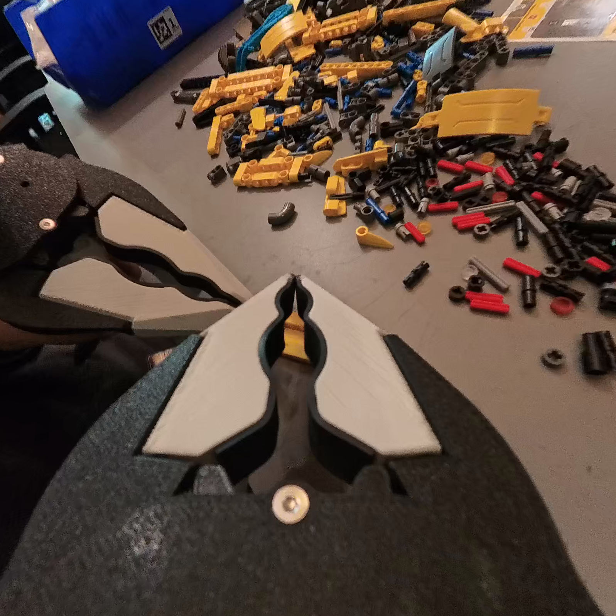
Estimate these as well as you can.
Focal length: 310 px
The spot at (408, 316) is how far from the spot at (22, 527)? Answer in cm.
Around 25.1cm, point to point.
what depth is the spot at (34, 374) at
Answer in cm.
Somewhere near 25.9cm.
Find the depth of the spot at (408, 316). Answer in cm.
The camera is 16.2cm from the spot at (408, 316).
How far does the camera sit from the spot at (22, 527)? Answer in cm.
The camera is 17.6cm from the spot at (22, 527).
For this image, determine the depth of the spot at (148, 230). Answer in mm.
Approximately 159mm.
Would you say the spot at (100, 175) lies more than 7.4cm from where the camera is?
yes
